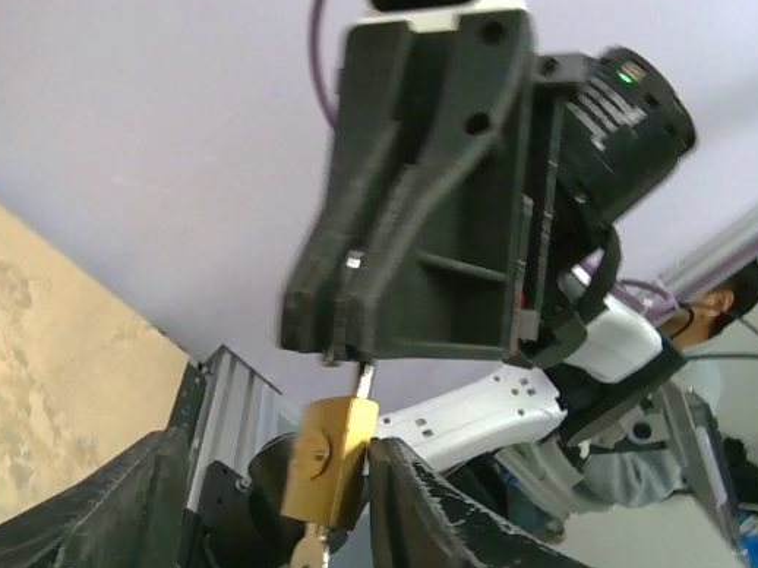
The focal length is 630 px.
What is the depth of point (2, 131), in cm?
63.8
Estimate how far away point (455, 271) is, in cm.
17.4
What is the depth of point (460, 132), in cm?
16.4
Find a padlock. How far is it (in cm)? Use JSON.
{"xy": [332, 458], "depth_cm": 15.0}
